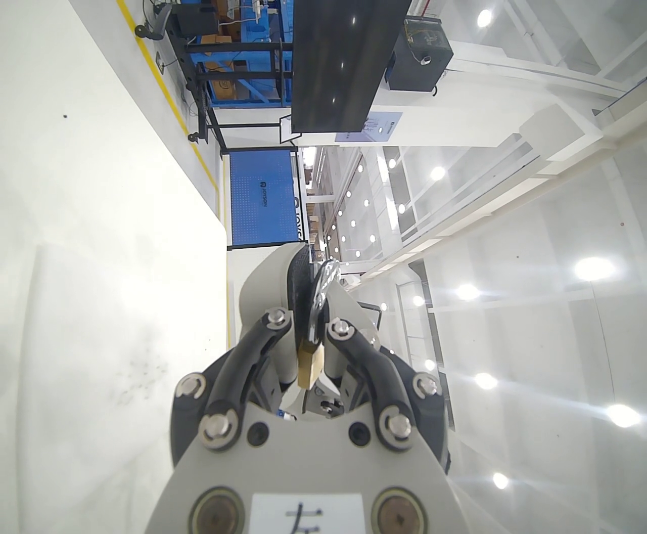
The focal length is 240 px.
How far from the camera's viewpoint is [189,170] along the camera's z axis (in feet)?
7.327

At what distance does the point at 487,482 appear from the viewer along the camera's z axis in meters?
5.945

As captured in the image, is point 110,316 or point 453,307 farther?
point 453,307

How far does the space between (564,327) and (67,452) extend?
745.4cm

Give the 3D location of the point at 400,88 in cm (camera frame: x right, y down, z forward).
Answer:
(108.8, -226.0, 296.4)

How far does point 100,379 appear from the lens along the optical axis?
21.3 cm

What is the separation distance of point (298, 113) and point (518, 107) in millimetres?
3292

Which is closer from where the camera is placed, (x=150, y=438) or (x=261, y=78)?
(x=150, y=438)

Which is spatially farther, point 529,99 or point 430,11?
point 430,11

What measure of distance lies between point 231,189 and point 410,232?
5844 mm

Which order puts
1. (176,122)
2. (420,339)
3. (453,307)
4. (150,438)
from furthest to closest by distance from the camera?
(420,339) → (453,307) → (176,122) → (150,438)

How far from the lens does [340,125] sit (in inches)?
101.04

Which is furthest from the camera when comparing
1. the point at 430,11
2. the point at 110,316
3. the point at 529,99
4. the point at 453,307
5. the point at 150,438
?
the point at 453,307

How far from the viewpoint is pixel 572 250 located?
4.817m

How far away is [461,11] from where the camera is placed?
3.795 metres

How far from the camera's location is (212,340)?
22.42 inches

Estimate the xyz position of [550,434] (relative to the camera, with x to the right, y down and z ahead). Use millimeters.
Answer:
(5389, 3810, 4971)

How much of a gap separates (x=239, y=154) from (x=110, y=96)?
3705mm

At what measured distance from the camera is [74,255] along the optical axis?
190mm

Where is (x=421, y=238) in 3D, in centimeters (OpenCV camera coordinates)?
(307.7, -82.4, 687.0)

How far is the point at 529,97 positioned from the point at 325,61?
11.153ft

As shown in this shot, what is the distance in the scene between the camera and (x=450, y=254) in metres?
7.205

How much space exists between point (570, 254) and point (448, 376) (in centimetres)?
461.0
